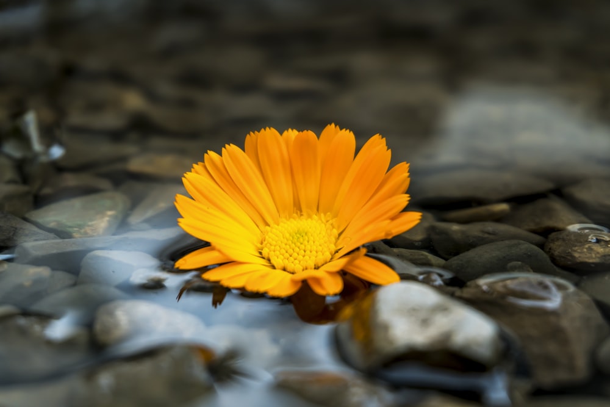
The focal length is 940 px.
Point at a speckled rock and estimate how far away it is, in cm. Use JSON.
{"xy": [474, 235], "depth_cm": 25.6}
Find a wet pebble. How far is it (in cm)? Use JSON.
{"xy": [474, 186], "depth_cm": 28.8}
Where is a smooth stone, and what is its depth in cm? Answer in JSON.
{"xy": [83, 246], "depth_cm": 24.8}
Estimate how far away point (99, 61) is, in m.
0.385
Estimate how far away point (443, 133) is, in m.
0.342
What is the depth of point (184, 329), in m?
0.219
